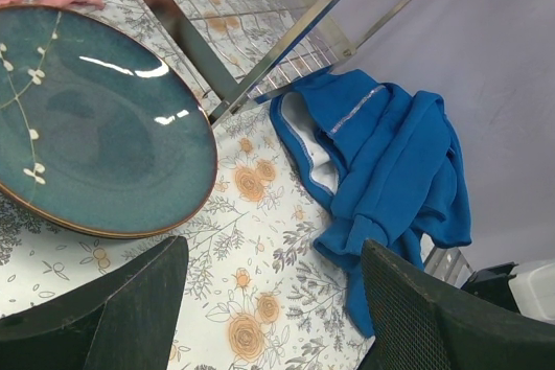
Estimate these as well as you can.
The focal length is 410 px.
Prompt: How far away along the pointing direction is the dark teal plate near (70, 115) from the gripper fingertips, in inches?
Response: approximately 7.0 inches

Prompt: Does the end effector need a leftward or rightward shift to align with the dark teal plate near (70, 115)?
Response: left

